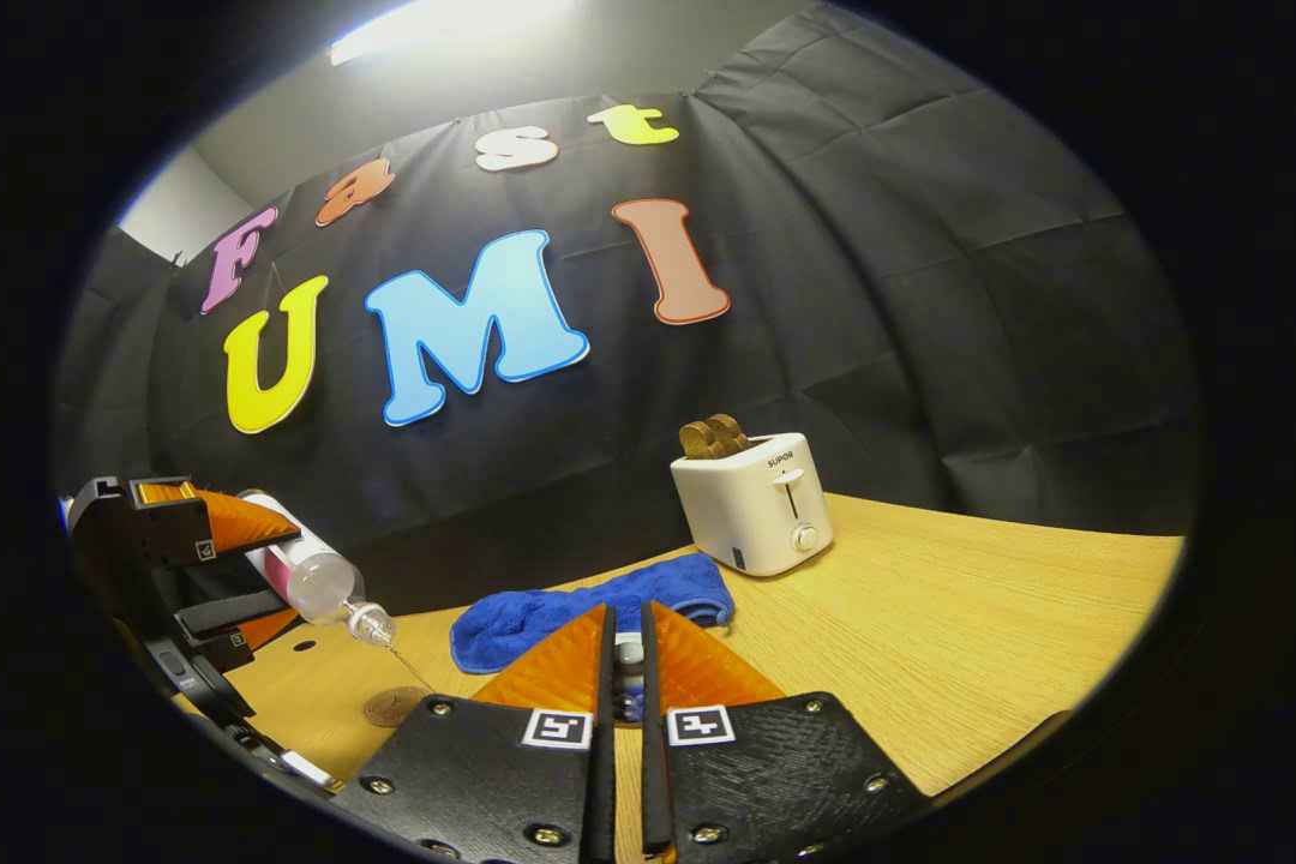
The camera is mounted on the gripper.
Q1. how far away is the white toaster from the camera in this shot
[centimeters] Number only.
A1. 36.9

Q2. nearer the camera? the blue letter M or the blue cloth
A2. blue cloth

